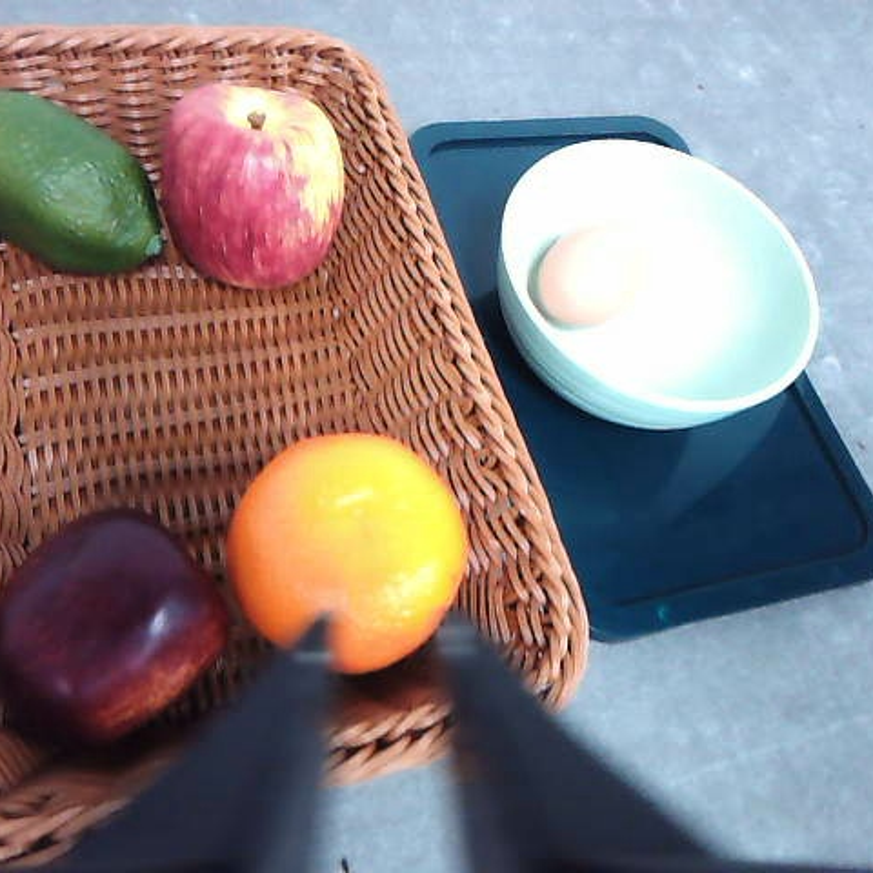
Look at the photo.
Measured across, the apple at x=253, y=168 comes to 0.067 m.
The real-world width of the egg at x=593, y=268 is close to 0.051 m.
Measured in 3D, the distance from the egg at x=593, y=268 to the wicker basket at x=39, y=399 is 0.243 m.
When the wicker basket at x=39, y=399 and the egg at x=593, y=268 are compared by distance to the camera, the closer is the wicker basket.
